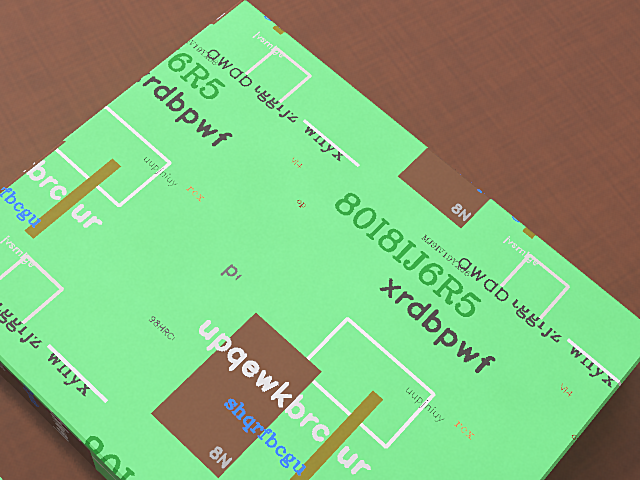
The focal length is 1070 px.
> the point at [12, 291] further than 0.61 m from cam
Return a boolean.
false
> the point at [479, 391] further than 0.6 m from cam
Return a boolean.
false
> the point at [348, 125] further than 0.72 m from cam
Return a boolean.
false
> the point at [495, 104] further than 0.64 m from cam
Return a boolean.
false
